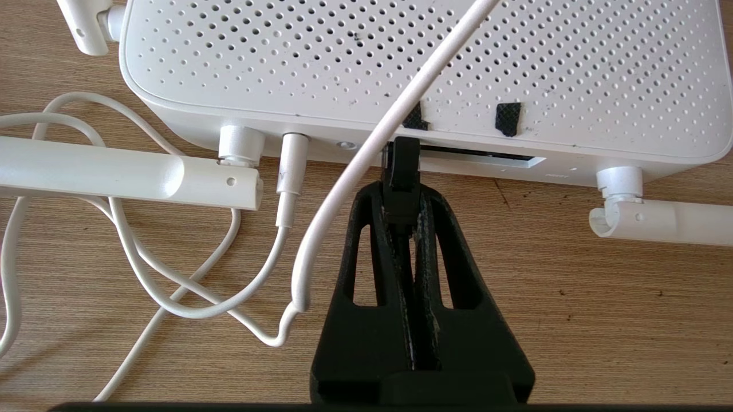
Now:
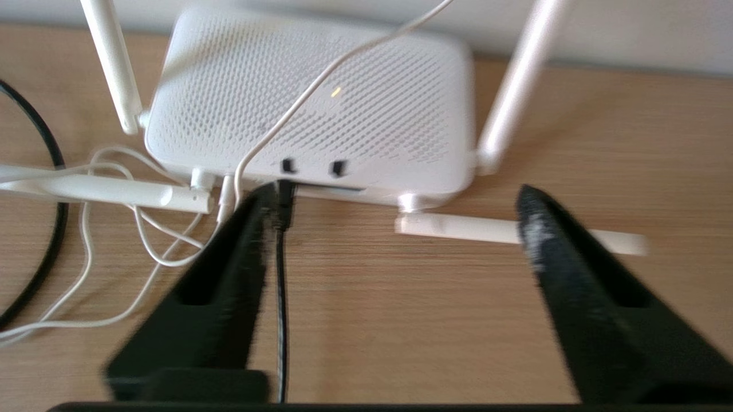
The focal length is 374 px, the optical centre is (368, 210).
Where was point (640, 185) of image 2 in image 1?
out of view
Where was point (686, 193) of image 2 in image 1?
out of view
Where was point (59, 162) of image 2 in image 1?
out of view
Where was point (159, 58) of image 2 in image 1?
out of view
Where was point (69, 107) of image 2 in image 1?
out of view
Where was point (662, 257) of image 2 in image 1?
out of view
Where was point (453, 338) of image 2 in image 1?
out of view
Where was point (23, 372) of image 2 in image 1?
out of view
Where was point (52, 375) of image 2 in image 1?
out of view
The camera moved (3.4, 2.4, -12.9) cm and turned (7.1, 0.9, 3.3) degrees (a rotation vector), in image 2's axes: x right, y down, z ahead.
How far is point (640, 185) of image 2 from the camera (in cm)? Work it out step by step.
Same point in image 1: out of view, so can't triangulate
Depth by eye ≈ 29.8 cm
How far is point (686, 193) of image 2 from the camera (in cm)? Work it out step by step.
Same point in image 1: out of view, so can't triangulate
Depth by eye ≈ 30.0 cm
